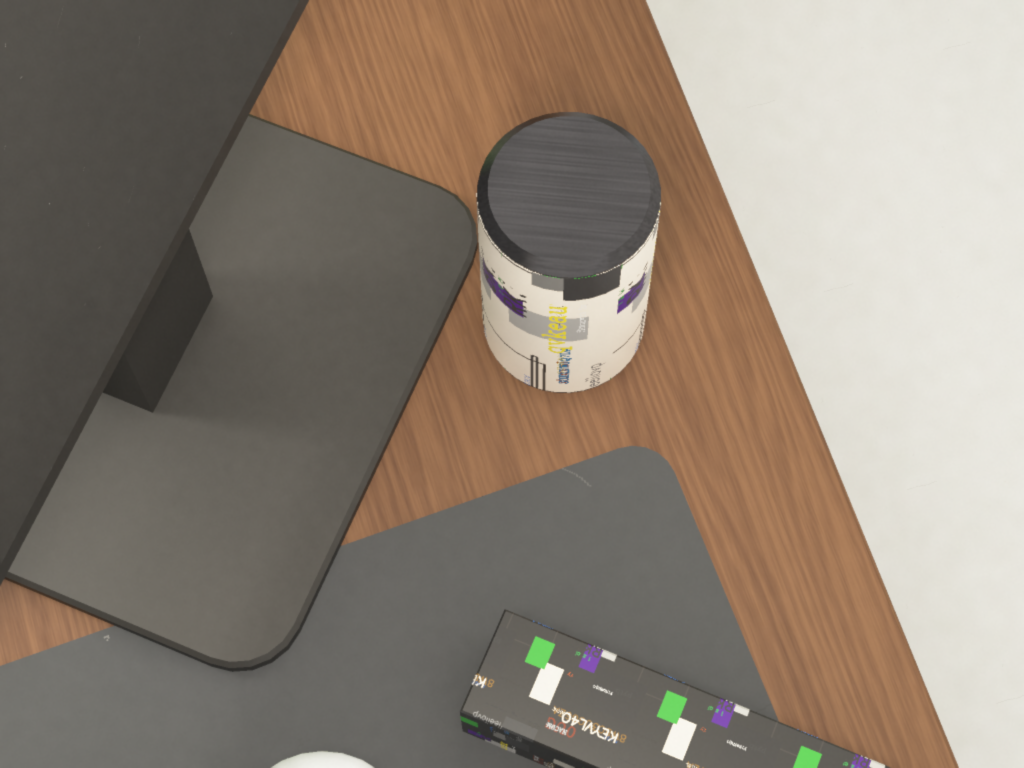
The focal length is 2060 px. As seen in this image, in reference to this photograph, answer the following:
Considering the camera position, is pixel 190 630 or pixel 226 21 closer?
pixel 226 21

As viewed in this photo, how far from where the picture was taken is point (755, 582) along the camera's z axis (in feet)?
2.640

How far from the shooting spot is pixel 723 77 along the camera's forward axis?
1675 millimetres

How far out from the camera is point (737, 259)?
855 mm

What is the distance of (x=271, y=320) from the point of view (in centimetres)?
83.4

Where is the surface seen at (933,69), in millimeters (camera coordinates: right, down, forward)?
(344, -257, 1677)

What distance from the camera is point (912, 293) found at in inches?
63.19

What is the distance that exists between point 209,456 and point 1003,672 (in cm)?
85.3

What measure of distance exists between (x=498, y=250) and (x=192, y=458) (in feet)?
0.545

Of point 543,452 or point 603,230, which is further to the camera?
point 543,452

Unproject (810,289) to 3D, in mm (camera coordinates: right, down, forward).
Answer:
(233, -74, 1607)

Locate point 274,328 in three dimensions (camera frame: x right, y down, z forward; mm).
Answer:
(-96, -22, 833)

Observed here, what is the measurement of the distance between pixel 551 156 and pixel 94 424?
221 mm

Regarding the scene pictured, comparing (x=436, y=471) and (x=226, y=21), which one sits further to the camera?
(x=436, y=471)

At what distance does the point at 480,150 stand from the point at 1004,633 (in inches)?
31.00

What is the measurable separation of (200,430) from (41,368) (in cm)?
16.1

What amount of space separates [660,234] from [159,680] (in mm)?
274

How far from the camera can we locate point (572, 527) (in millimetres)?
812

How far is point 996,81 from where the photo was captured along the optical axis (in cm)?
167.2

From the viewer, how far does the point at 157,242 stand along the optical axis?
0.720m

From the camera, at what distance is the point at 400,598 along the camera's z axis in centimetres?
80.2
